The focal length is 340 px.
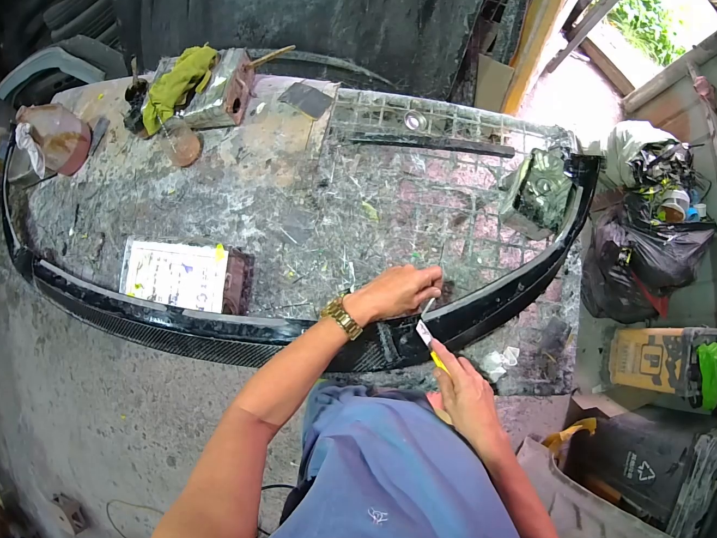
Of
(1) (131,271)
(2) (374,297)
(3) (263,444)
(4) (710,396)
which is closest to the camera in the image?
(3) (263,444)

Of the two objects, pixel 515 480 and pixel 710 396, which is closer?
pixel 515 480

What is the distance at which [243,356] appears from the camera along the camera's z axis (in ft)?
1.741

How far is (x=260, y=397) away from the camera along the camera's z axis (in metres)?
0.359

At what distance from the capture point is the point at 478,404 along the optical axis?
409mm

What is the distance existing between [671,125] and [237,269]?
2.345 m

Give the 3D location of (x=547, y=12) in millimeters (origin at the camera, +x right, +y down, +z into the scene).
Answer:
(730, -1114, 932)

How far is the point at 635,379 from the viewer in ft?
3.708

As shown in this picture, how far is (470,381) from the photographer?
1.399ft

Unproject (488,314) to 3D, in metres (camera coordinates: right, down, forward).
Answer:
(0.210, 0.075, 0.513)

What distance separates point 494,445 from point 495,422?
3.6cm

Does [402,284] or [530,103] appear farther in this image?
[530,103]

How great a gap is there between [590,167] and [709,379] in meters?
1.069

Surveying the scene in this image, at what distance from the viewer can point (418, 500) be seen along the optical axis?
265mm

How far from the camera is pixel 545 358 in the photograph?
0.570 meters

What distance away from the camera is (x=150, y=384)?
132.1 centimetres

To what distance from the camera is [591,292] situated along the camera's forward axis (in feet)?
4.456

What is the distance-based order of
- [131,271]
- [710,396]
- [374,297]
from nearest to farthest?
[374,297] < [131,271] < [710,396]

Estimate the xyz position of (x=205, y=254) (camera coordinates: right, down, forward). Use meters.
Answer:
(-0.263, -0.023, 0.527)

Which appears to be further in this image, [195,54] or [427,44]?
[427,44]

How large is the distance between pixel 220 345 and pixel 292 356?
0.195 metres

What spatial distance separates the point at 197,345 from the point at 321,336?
0.266 meters

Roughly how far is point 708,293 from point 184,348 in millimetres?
2075
